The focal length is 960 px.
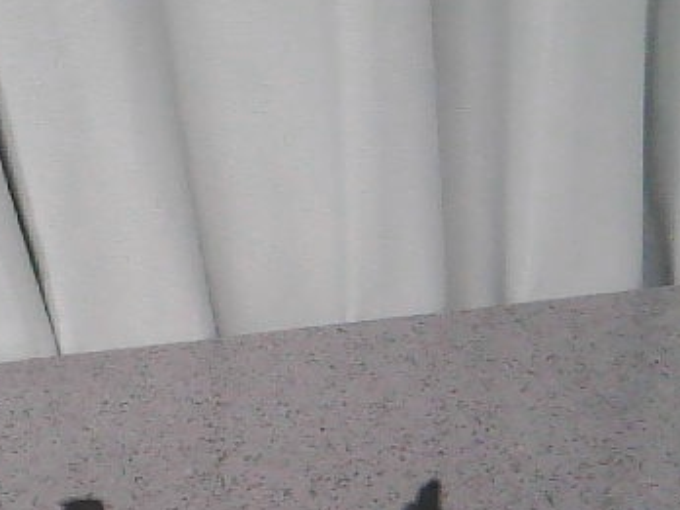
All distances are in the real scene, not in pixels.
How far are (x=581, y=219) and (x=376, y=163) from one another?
0.492ft

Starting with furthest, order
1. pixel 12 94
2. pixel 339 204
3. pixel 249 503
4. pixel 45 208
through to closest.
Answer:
pixel 339 204 → pixel 45 208 → pixel 12 94 → pixel 249 503

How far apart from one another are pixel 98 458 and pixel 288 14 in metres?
0.282

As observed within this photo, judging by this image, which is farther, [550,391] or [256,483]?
[550,391]

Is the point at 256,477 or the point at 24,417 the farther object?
the point at 24,417

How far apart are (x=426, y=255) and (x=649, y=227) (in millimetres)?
163

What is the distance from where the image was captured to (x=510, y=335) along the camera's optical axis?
63.3cm

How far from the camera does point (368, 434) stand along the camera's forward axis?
1.794 feet

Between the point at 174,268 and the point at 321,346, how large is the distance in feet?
0.355

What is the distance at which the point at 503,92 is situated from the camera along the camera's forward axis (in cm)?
61.0

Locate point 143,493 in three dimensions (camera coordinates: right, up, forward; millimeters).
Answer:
(-106, -129, 509)

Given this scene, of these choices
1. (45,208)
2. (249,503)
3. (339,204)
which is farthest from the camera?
(339,204)

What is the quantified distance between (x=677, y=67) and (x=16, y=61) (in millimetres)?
402

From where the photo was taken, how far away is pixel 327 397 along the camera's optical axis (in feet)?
1.898

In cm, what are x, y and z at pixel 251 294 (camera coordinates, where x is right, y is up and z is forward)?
(-6.1, -2.7, 66.2)

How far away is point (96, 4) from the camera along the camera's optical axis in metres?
0.530

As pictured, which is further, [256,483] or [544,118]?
[544,118]

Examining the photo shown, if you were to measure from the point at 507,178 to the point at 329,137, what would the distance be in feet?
0.396

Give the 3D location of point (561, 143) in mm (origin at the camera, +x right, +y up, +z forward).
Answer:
(137, 69, 618)

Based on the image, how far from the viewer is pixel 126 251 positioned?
598 millimetres

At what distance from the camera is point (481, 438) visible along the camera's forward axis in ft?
1.779

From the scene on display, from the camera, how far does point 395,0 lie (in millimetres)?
546

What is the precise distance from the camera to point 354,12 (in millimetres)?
541
